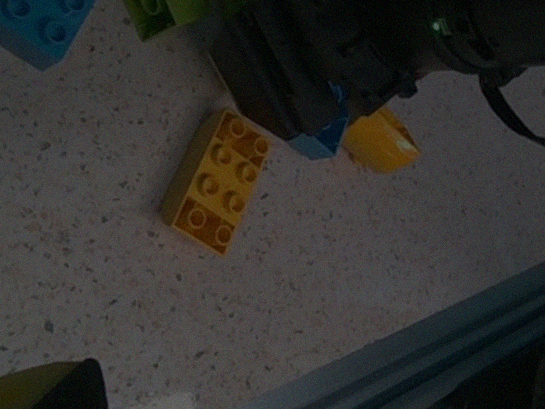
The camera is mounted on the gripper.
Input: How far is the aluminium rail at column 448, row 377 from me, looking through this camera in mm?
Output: 435 mm
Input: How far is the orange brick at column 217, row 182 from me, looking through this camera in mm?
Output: 299 mm
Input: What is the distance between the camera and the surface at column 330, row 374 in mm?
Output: 367 mm
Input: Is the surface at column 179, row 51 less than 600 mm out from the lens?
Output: yes
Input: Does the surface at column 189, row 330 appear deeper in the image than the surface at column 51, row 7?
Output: yes
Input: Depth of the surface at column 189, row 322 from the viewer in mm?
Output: 312 mm
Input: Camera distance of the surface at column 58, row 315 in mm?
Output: 274 mm
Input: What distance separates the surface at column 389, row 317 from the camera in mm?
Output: 400 mm
